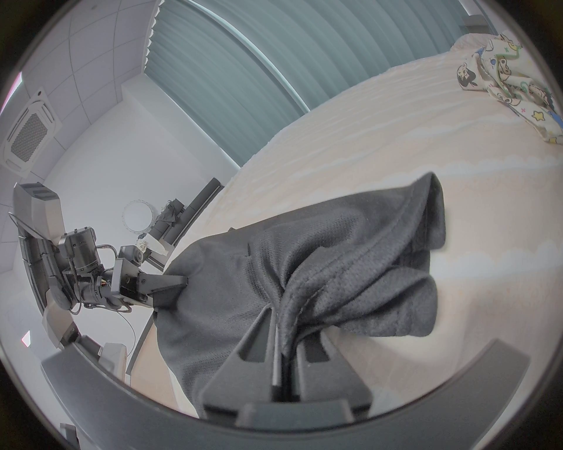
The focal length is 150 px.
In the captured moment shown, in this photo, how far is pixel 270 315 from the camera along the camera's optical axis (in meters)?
0.075

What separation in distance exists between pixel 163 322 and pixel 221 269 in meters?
0.115

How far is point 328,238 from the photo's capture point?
8.8 cm

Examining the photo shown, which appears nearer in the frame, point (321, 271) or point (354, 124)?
point (321, 271)

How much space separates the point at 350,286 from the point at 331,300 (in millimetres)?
11

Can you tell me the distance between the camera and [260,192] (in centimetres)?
33.2

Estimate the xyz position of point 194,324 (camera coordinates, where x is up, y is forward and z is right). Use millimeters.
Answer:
(-100, 124, -87)

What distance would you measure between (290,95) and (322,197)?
5.265 feet

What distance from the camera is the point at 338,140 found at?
24.6cm

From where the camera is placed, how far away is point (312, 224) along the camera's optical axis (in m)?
0.098

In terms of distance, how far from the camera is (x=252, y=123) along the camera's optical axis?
65.00 inches

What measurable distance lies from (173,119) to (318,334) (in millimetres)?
2907

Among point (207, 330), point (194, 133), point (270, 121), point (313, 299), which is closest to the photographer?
point (313, 299)

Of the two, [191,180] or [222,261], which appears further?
[191,180]

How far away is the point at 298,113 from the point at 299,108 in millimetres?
61

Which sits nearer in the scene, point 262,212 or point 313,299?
point 313,299

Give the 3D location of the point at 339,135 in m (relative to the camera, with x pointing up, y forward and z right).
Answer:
(0.177, 0.260, 0.115)

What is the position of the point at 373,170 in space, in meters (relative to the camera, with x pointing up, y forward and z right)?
(0.056, 0.136, 0.094)

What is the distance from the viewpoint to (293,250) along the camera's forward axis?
0.093 m

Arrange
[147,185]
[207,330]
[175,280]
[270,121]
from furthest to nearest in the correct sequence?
[147,185] → [270,121] → [175,280] → [207,330]

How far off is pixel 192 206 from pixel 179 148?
953 millimetres

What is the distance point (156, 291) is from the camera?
159 mm

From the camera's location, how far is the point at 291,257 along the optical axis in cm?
9.2
